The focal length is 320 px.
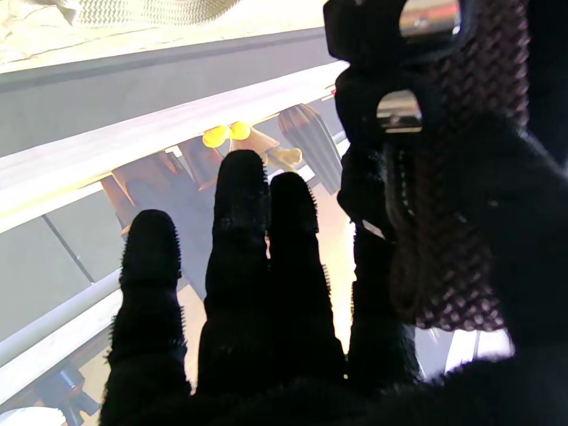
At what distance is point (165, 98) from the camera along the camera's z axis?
0.46m

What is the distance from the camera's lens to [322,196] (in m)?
0.62

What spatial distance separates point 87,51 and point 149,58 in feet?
0.29

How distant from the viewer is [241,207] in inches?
4.17

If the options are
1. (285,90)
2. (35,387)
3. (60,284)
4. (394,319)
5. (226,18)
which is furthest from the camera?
(285,90)

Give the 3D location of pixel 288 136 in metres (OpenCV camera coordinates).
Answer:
(0.009, -0.142, 0.605)

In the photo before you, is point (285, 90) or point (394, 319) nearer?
point (394, 319)

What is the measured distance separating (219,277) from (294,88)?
2.002 feet

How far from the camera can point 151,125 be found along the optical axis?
1.426ft

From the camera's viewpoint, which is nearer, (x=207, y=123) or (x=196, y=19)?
(x=196, y=19)

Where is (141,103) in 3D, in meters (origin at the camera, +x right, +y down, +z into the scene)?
(-0.190, -0.146, 0.435)

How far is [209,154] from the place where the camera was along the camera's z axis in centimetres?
48.1

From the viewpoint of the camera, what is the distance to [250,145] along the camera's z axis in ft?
1.76

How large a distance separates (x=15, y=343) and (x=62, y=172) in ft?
0.57

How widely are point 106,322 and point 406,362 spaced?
334mm

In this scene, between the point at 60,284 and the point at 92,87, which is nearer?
the point at 60,284

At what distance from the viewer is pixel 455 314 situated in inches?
3.71

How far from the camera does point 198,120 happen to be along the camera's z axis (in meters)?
0.48

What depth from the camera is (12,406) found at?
279mm

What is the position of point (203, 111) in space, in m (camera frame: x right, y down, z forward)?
(-0.121, -0.154, 0.493)

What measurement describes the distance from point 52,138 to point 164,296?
340mm

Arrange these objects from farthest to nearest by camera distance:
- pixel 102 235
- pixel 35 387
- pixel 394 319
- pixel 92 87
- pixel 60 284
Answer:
1. pixel 92 87
2. pixel 102 235
3. pixel 60 284
4. pixel 35 387
5. pixel 394 319

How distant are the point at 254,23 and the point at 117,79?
0.26 m
